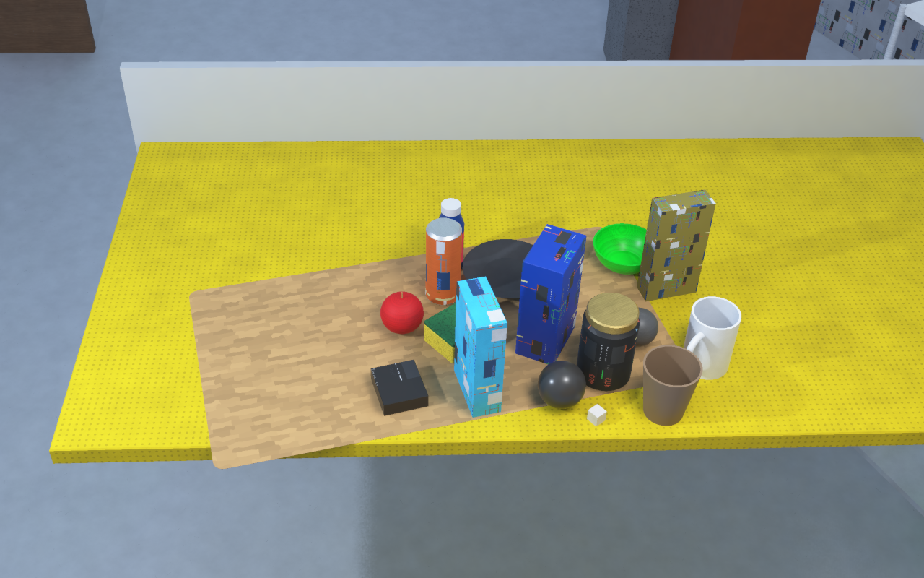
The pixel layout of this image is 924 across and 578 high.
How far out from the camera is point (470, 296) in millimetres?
1449

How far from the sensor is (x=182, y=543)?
235.2cm

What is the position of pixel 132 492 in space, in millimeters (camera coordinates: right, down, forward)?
(-730, 450, 2449)

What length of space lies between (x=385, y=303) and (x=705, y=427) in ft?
1.60

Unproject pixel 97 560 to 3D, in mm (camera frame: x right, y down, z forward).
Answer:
(-764, 568, 2316)

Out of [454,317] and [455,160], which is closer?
[454,317]

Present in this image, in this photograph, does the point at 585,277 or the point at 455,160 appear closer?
the point at 585,277

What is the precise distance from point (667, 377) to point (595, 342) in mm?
120

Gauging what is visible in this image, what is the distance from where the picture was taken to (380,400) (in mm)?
1524

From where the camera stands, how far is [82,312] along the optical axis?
2879 millimetres

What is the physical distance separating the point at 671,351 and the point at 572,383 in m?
0.14

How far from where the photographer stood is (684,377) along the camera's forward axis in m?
1.52

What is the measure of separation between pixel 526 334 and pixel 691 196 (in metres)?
0.32

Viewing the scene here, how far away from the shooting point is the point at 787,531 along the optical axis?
2.41 m

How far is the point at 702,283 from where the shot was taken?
1741 mm

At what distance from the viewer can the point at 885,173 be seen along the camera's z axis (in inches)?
77.87
